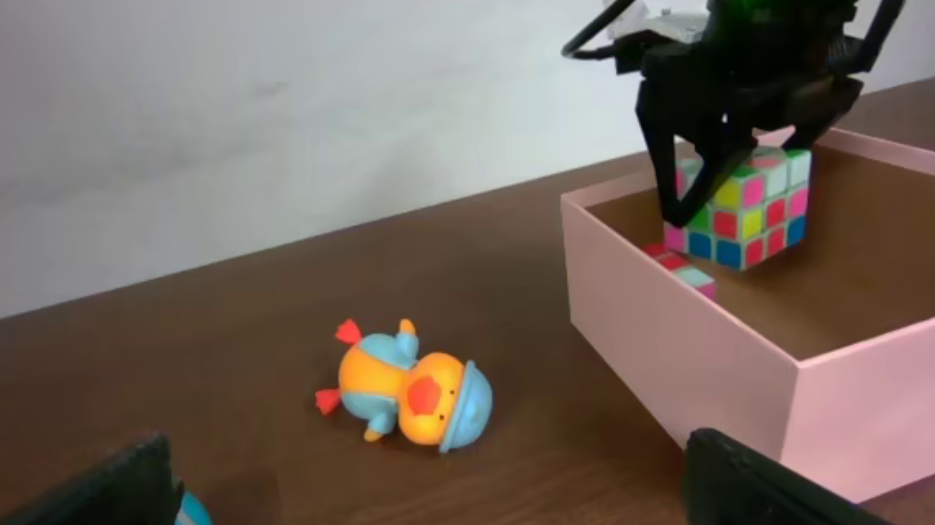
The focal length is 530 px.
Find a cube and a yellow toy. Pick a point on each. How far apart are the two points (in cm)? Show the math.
Cube: pixel (751, 221), depth ≈ 29.6 cm
Yellow toy: pixel (427, 394), depth ≈ 29.1 cm
Offset across the image ≈ 20.5 cm
Depth offset = 29.6 − 29.1 = 0.5 cm
Straight-line distance = √(offset across the image² + depth offset²) = √(20.5² + 0.5²) = 20.5 cm
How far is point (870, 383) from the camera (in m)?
0.195
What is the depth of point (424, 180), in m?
0.615
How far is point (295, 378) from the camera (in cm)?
40.0
